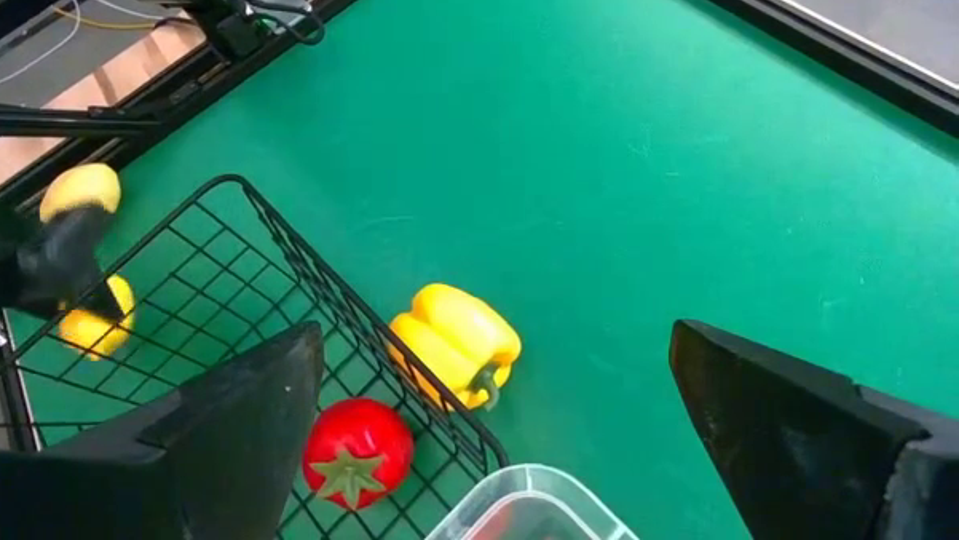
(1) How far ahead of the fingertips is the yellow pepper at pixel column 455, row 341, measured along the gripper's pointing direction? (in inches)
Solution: It's 7.6 inches.
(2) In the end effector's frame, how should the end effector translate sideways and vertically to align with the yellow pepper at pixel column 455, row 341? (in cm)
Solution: Shift 1.2 centimeters left and 11.2 centimeters down.
